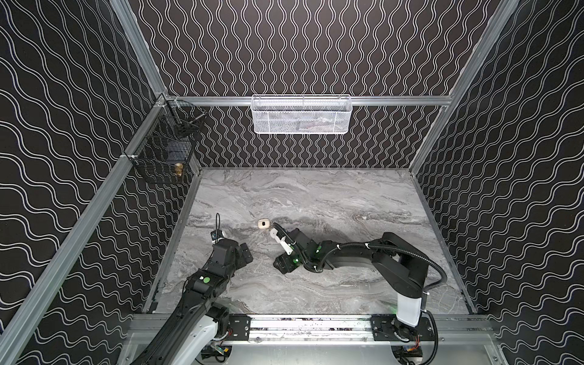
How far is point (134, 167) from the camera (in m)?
0.727
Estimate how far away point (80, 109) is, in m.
0.569
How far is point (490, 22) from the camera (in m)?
0.745
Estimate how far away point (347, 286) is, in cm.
85.5
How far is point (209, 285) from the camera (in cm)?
56.2
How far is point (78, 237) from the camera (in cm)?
54.1
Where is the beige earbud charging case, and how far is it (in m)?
(262, 224), 0.992 m
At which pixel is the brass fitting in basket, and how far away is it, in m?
(179, 166), 0.833 m
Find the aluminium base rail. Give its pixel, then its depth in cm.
(265, 329), 77.2 cm
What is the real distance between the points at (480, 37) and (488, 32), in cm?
3.1
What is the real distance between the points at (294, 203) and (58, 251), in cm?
78.9
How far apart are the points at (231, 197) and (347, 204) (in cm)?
55.8
